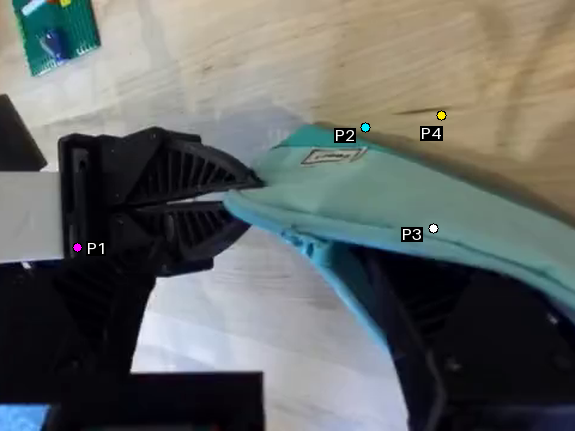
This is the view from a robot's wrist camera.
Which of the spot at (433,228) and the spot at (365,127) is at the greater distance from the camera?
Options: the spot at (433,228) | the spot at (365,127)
the spot at (365,127)
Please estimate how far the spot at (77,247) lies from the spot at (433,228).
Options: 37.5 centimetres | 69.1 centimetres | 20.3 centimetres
20.3 centimetres
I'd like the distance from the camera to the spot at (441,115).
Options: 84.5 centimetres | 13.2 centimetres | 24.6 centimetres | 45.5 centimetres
24.6 centimetres
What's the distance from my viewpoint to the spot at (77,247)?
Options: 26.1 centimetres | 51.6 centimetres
26.1 centimetres
